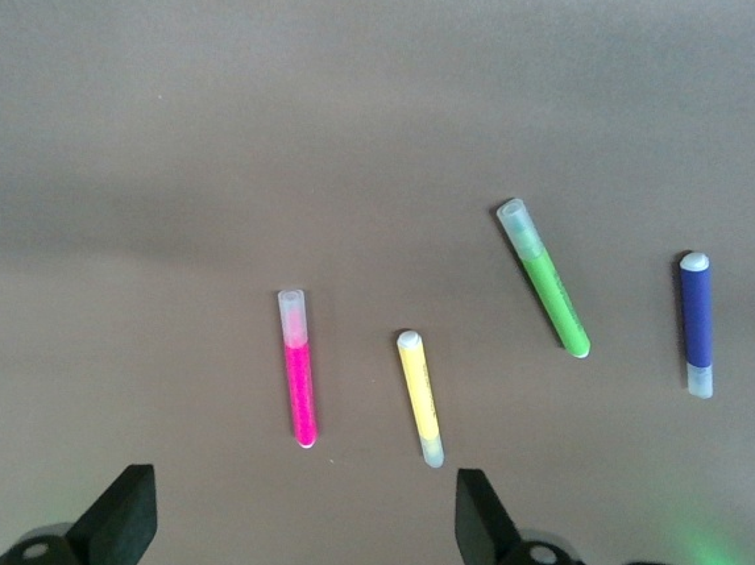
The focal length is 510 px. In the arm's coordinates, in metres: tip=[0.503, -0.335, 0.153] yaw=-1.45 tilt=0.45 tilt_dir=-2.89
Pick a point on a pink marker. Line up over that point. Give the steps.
Pink marker: at (290, 299)
Where the gripper would land: (300, 270)
Offset right in the picture ≈ -0.007 m
Offset up in the picture ≈ -0.017 m
Picture right, in the arm's axes = (cos(yaw), sin(yaw)) = (cos(-1.45), sin(-1.45)) = (0.121, -0.993)
Picture up, in the arm's axes = (-sin(yaw), cos(yaw)) = (0.993, 0.121)
Move = offset right × picture right + offset up × picture up = -0.007 × (0.121, -0.993) + (-0.017) × (0.993, 0.121) = (-0.018, 0.005) m
New position = tip + move = (0.503, -0.335) + (-0.018, 0.005) = (0.485, -0.330) m
Distance to move = √((-0.018)² + 0.005²) = 0.019 m
Lined up before the move (within 0.02 m)? 0.019 < 0.02, so yes
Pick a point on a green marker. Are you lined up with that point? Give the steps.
Green marker: at (513, 215)
Where the gripper would land: (300, 270)
Offset right in the picture ≈ 0.121 m
Offset up in the picture ≈ 0.033 m
Picture right, in the arm's axes = (cos(yaw), sin(yaw)) = (cos(-1.45), sin(-1.45)) = (0.121, -0.993)
Picture up, in the arm's axes = (-sin(yaw), cos(yaw)) = (0.993, 0.121)
Move = offset right × picture right + offset up × picture up = 0.121 × (0.121, -0.993) + 0.033 × (0.993, 0.121) = (0.047, -0.116) m
New position = tip + move = (0.503, -0.335) + (0.047, -0.116) = (0.550, -0.451) m
Distance to move = √(0.047² + (-0.116)²) = 0.125 m
Lined up (within 0.02 m)? 0.125 ≥ 0.02, so no
